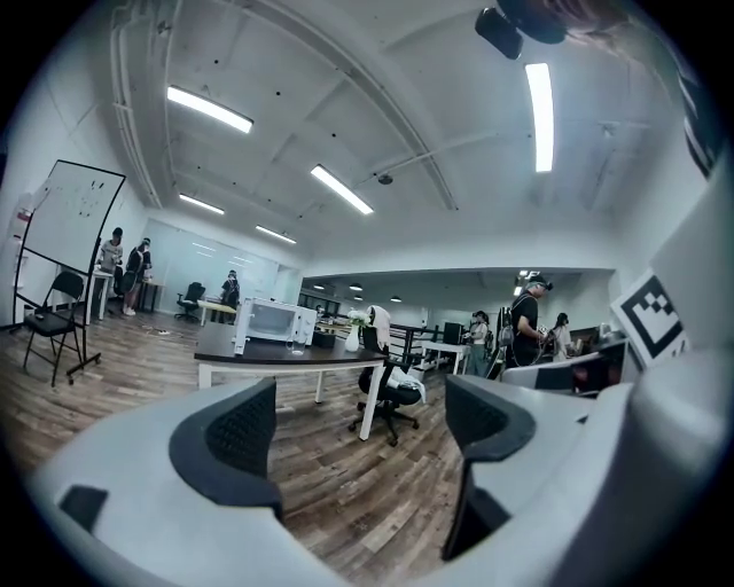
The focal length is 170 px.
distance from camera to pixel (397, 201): 3.515 metres
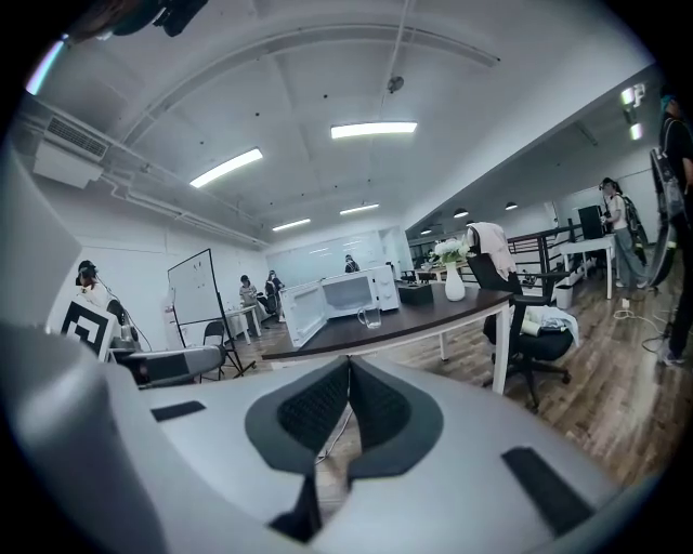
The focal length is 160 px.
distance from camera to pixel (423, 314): 0.719 metres
